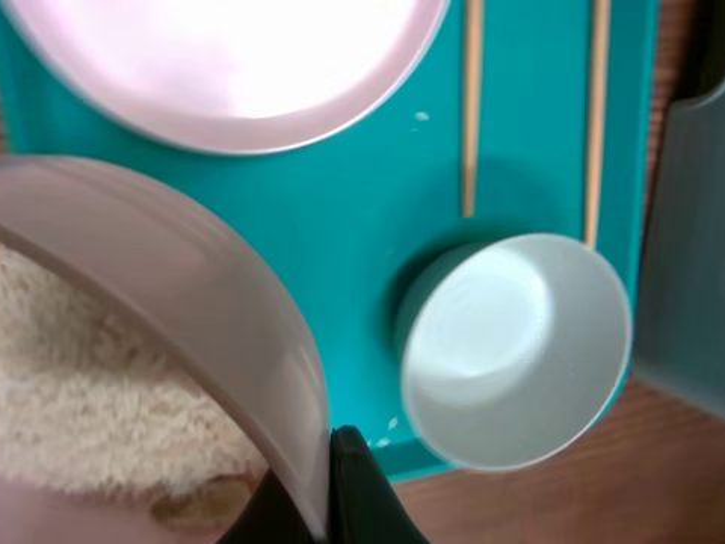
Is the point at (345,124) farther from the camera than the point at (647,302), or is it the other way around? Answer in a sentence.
The point at (647,302) sits farther back.

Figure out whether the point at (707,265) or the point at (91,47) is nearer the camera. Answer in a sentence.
It looks like the point at (91,47) is nearer.

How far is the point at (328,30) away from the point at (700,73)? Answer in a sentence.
It comes to 8.5 inches.

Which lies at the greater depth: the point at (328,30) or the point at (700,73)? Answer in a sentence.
The point at (700,73), it's more distant.

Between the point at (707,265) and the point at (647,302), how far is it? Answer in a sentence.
The distance is about 1.7 inches.

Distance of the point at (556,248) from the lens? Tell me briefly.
Somewhere near 9.6 inches.

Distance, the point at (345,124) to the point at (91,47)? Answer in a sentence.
It comes to 4.3 inches.

